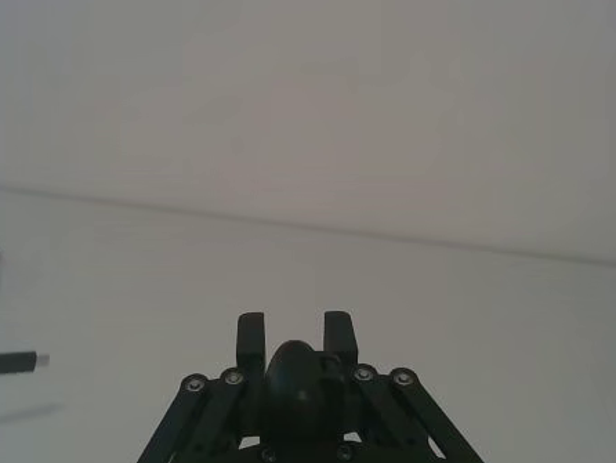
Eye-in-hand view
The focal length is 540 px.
Between point (528, 354) and point (25, 31), the one closer to the camera is point (528, 354).
distance from point (452, 313) to point (105, 259) is roughly 332 millimetres
Point (245, 245) has a depth from the camera of 579 millimetres.
Of point (2, 214) and point (105, 259), the one sitting further away is point (2, 214).
Between point (406, 202) and point (452, 313), the object deeper in the scene is point (406, 202).
A string stretched from point (25, 31) to point (406, 202) would measure 485 millimetres.
The direct distance between point (2, 214) and point (245, 245) works out to 307 millimetres.
